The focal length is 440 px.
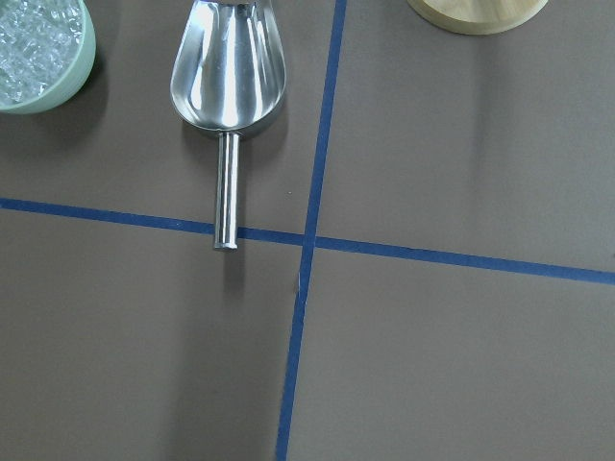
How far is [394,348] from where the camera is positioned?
0.377 m

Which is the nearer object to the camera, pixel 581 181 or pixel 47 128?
pixel 581 181

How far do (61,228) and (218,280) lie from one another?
153 mm

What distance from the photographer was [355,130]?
0.401 metres

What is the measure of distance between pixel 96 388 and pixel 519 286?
37.4 centimetres

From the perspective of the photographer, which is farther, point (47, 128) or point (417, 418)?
point (47, 128)

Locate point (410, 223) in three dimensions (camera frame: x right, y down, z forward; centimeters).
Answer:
(8.9, -0.5, 38.9)

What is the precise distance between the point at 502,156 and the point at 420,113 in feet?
0.265

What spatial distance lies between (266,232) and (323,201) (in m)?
0.058

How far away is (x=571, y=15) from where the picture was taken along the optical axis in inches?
15.89

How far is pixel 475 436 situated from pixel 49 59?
482 mm

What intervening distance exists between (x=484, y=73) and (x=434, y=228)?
0.489 feet

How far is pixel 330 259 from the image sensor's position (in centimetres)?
38.9

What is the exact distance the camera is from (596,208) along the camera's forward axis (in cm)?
38.2

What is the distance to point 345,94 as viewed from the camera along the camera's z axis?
406mm

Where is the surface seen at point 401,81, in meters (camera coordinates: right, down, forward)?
(0.084, -0.135, 0.404)

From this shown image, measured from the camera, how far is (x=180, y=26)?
1.385ft

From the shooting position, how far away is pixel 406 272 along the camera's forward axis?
1.260 ft

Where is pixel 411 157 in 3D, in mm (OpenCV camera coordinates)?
(92, -63, 395)

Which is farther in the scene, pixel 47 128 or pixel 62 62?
pixel 47 128

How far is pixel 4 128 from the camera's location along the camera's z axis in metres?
0.418
